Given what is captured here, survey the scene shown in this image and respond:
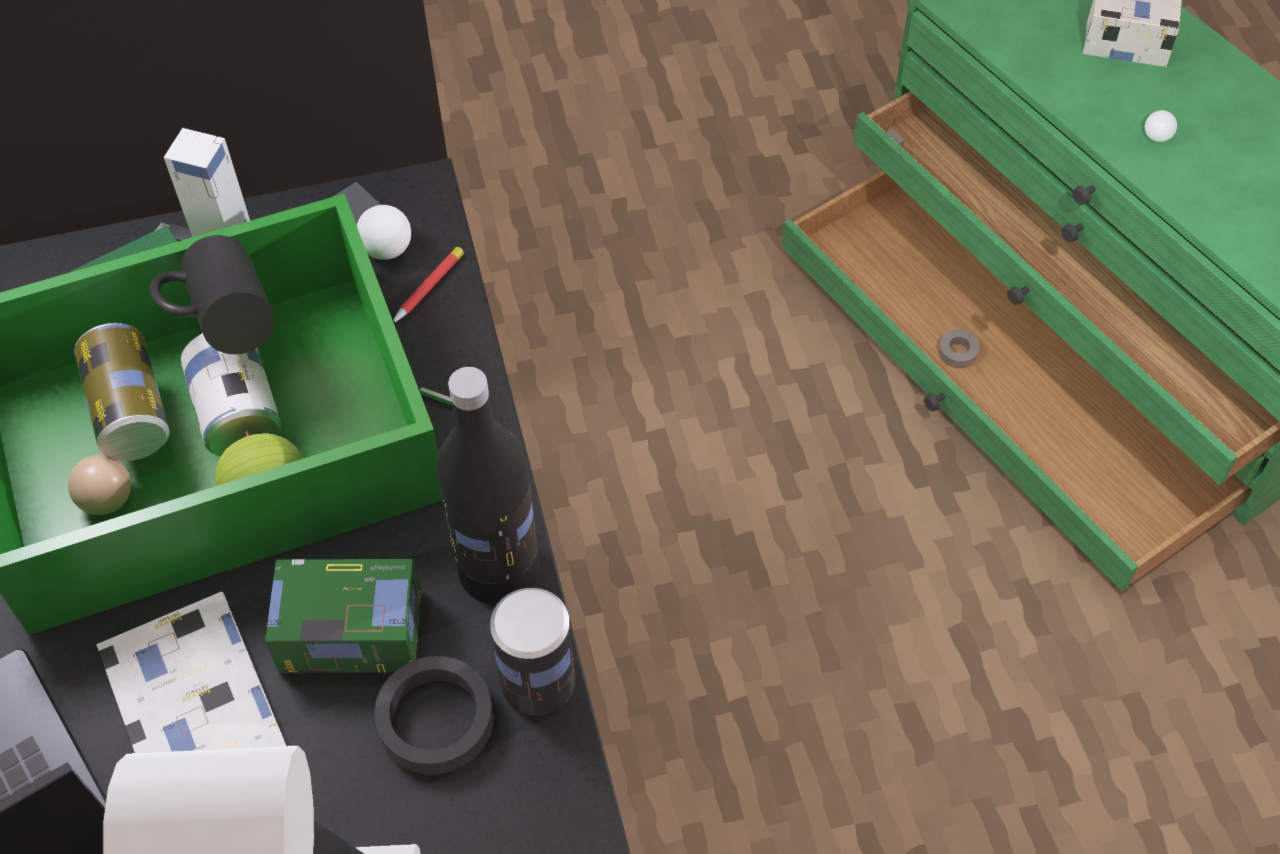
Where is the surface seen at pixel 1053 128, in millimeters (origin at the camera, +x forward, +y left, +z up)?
(2402, -584, 421)

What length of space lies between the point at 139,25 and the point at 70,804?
0.92 metres

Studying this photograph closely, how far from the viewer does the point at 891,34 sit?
3.08 meters

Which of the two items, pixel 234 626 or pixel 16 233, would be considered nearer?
pixel 234 626

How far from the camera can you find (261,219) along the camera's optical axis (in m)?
1.67

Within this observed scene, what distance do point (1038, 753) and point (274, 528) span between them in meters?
1.21

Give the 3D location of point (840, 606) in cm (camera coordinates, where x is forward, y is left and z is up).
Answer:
(244.0, -28.7, -25.7)

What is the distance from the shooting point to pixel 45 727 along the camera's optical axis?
1488 millimetres

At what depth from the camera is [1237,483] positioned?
2526 mm

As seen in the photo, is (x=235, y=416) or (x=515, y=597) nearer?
(x=515, y=597)

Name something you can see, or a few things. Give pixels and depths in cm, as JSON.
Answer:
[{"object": "can", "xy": [533, 650], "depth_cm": 140.2}, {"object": "book", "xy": [189, 683], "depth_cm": 150.9}]

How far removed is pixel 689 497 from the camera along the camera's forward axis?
2.54 m

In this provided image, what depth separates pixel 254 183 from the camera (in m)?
2.10

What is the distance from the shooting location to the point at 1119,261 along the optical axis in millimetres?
2415

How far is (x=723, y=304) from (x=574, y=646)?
1.28m

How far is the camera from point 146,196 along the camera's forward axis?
2073 millimetres

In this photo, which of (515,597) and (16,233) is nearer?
(515,597)

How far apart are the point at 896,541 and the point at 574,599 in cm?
48.0
